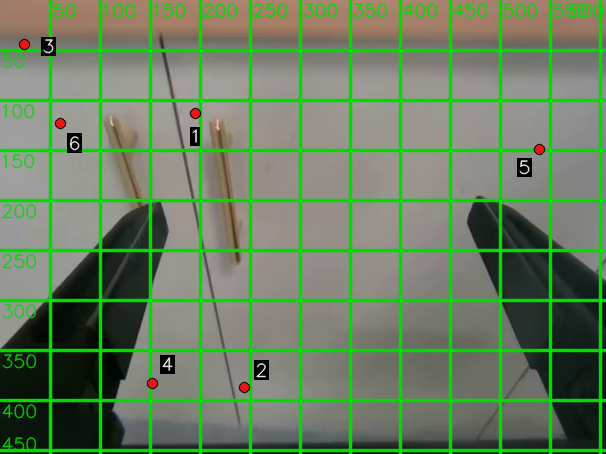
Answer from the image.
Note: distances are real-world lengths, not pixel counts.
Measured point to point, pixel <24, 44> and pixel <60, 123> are 6cm apart.
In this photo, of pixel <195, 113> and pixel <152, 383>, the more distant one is pixel <152, 383>.
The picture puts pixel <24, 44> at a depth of 28cm.
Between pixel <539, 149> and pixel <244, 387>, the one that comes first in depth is pixel <539, 149>.
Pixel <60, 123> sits 32cm from the camera.
